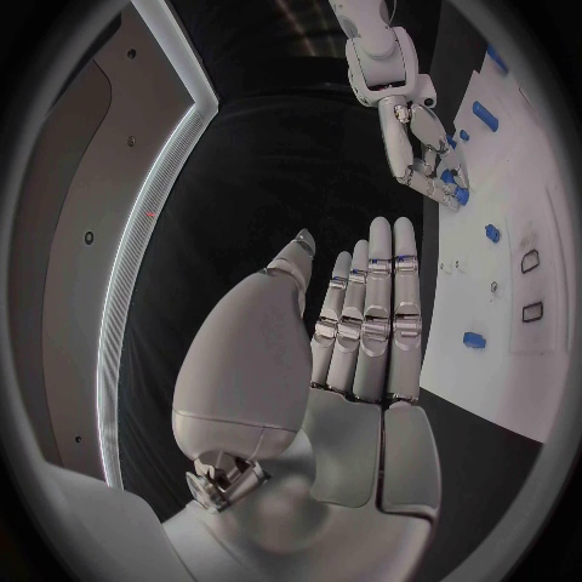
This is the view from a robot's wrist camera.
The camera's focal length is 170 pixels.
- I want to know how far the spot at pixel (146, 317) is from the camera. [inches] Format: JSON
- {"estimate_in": 30}
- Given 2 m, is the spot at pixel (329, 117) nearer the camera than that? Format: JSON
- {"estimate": true}
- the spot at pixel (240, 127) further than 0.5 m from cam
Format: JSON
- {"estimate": true}
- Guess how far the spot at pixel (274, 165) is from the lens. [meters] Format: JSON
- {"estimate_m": 0.75}
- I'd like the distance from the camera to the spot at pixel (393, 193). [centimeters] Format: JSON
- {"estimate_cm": 61}
